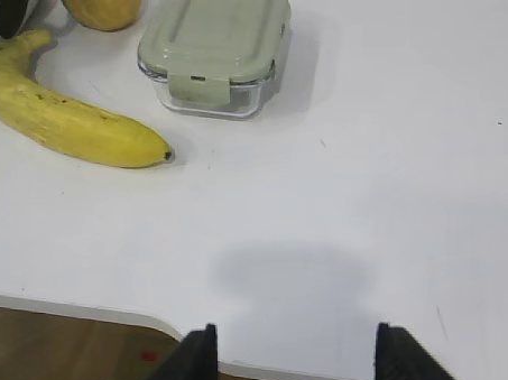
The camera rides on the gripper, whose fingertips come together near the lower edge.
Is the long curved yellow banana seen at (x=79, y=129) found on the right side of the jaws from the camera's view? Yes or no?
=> no
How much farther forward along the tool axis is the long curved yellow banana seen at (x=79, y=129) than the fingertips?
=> roughly 0.301 meters
